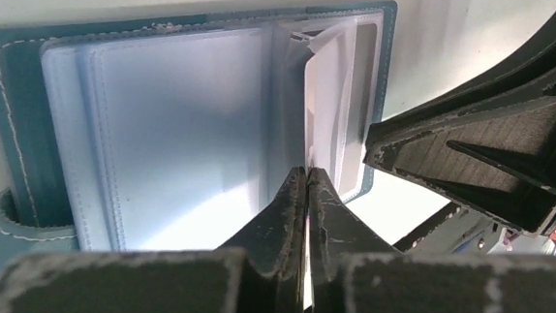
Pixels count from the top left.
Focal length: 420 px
how far is the small strap located at 15,238 off the gripper centerline, left or right, in centimetres? A rough figure will do. Left by 8 centimetres
Which direction and how far sideways to align the fingertips with the wallet located at 163,112, in centimetres? A rough figure will do. Left by 4 centimetres
